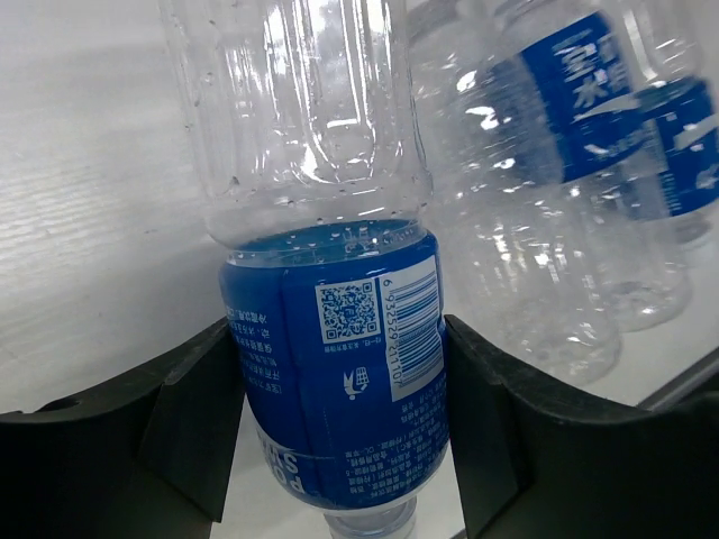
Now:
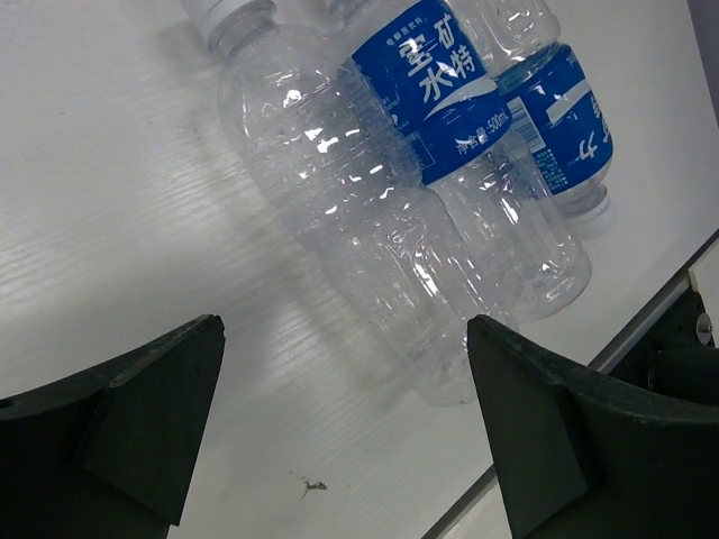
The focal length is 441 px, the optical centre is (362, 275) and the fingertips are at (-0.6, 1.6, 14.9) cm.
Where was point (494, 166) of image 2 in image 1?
[623, 179]
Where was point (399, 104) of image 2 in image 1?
[550, 106]
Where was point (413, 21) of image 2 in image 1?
[583, 32]
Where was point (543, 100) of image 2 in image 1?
[673, 126]
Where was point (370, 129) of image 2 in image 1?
[522, 123]
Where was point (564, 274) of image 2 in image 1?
[663, 294]
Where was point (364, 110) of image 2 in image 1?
[521, 105]
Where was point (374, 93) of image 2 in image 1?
[535, 91]
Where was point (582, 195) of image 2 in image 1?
[686, 225]
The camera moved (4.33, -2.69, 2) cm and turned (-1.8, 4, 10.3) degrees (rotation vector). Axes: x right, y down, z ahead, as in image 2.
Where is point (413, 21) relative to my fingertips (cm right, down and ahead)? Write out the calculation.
Same point in image 1: (583, 32)
Lens distortion: small
With the camera's turn undone = (583, 32) rotated by (1.8, -4, -10.3) degrees = (503, -12)
Shift in x = 503 − 413 = 90 px
Pixels from centre = 503 − 362 = 141 px
Depth = (focal length × move right − pixels from centre × move ahead) / shift = (441 × 4.33 − 141 × 2) / 90 = (1909.53 − 282) / 90 = 1627.53 / 90 = 18.1 cm
Right of the camera = (x − centre x) × depth / focal length = (413 − 362) × 18.1 / 441 = 2.1 cm
Down from the camera = (y − centre y) × depth / focal length = (21 − 275) × 18.1 / 441 = -10.4 cm
From the fingertips = (right, down, depth) − fingertips = (2.1, -10.4, 18.1) − (-0.6, 1.6, 14.9) = (2.7, -12.0, 3.2) cm
Between the fingers? no
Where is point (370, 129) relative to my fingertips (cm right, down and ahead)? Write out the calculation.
Same point in image 1: (522, 123)
Lens distortion: small
With the camera's turn undone = (522, 123) rotated by (1.8, -4, -10.3) degrees = (459, 87)
Shift in x = 459 − 370 = 89 px
Pixels from centre = 459 − 362 = 97 px
Depth = (focal length × move right − pixels from centre × move ahead) / shift = (441 × 4.33 − 97 × 2) / 89 = (1909.53 − 194) / 89 = 1715.53 / 89 = 19.3 cm
Right of the camera = (x − centre x) × depth / focal length = (370 − 362) × 19.3 / 441 = 0.4 cm
Down from the camera = (y − centre y) × depth / focal length = (129 − 275) × 19.3 / 441 = -6.4 cm
From the fingertips = (right, down, depth) − fingertips = (0.4, -6.4, 19.3) − (-0.6, 1.6, 14.9) = (1.0, -8.0, 4.4) cm
Between the fingers? no
